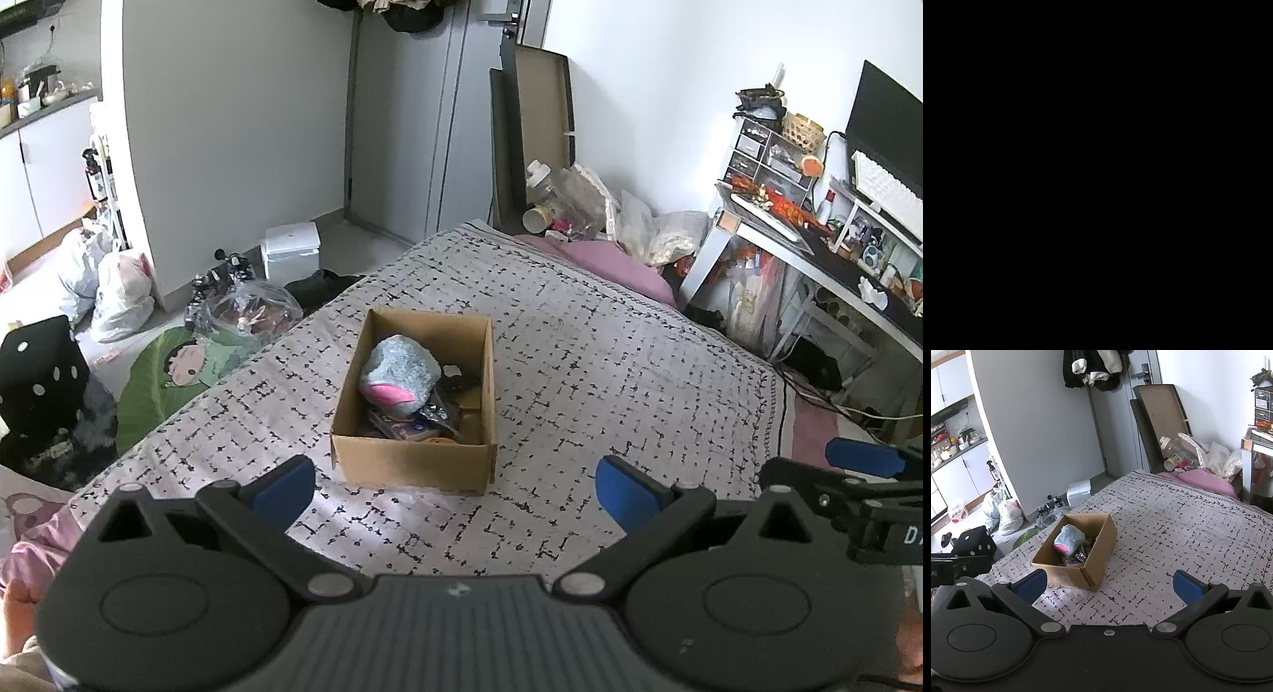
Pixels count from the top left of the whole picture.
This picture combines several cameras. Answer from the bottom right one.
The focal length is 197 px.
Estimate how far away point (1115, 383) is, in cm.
119.4
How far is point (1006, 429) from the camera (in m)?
1.20
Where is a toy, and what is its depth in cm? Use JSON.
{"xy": [1068, 541], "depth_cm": 49.3}
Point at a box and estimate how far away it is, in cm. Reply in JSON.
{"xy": [1093, 558], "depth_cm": 44.2}
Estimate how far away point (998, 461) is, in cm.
134.1
